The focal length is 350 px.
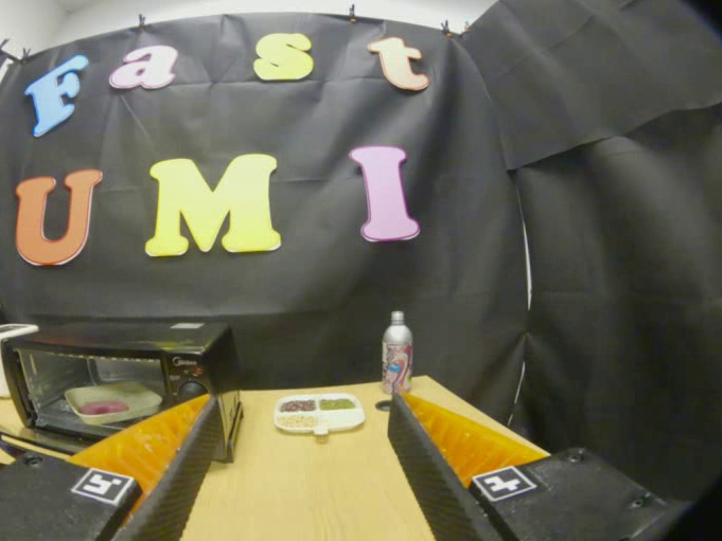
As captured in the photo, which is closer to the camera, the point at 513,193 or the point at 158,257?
the point at 158,257

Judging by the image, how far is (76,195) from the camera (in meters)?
0.63

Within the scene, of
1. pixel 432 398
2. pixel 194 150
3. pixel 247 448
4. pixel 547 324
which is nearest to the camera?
pixel 247 448

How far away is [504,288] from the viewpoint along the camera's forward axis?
0.93m

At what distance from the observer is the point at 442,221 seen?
90.0 centimetres

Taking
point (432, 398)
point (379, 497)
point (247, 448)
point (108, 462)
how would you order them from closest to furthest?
point (108, 462) → point (379, 497) → point (247, 448) → point (432, 398)

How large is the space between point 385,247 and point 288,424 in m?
0.52

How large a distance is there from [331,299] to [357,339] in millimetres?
132

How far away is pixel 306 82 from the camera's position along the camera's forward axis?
2.714 ft

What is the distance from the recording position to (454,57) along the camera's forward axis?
3.131ft

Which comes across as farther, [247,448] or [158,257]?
[158,257]

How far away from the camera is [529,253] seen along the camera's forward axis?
36.16 inches

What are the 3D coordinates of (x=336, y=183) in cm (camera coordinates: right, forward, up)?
(-5.6, 82.6, 24.7)

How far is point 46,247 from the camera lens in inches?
23.38

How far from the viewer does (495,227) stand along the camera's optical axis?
92.3cm

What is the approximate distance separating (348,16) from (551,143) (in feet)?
2.77

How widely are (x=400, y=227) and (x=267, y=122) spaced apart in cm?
47.0

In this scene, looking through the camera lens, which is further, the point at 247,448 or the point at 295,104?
the point at 295,104

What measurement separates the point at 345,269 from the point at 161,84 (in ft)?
2.67

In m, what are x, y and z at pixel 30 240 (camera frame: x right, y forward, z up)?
(-0.861, 0.571, 0.091)

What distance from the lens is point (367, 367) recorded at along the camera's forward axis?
822 millimetres

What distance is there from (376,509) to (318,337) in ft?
1.75

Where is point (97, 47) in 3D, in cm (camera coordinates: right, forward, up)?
(-83.1, 62.2, 88.2)
